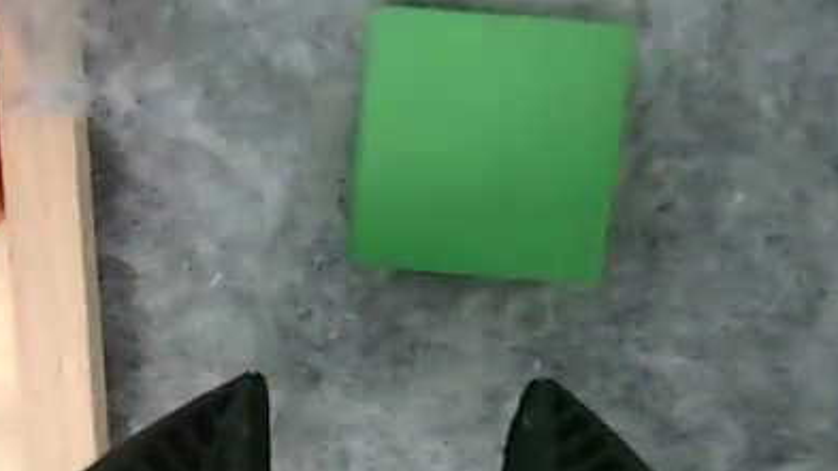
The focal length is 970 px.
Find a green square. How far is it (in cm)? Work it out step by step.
Position in the image: (493, 114)
Endpoints: (479, 276), (503, 15)
Size in the image = √((503 − 479)² + (276 − 15)²) = 262 px
True size ≈ 3.7 cm
Depth = focal length × true size / size in the image = 970 × 3.7 / 262 = 13.7 cm
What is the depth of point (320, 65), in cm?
14.6
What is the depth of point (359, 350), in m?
0.152
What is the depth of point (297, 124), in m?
0.147
